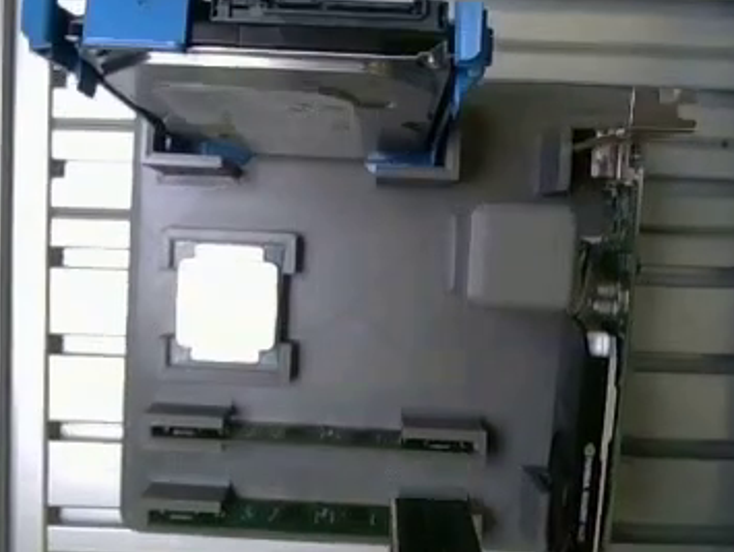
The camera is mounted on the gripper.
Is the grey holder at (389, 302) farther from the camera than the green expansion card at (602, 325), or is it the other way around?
grey holder
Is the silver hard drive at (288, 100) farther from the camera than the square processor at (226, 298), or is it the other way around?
square processor
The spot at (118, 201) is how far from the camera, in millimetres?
369
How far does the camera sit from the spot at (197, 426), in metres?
0.342
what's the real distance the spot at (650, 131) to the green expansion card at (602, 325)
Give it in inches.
3.1
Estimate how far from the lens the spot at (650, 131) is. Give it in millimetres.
245
